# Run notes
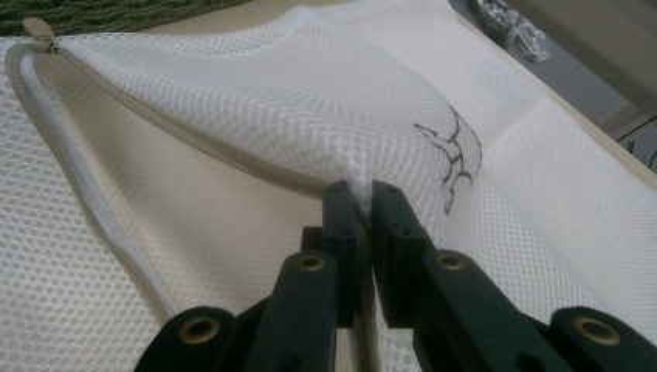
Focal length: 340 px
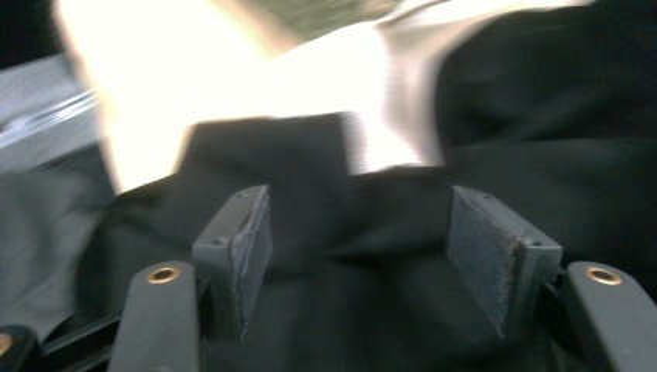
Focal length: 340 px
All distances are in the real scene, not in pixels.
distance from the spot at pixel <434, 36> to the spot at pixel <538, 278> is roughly 23.0 centimeters
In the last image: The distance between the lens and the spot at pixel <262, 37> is 27.4 centimeters.
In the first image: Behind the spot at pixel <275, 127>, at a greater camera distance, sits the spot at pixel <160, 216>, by 5.5 centimeters.
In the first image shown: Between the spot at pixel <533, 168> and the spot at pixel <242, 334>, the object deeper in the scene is the spot at pixel <533, 168>.
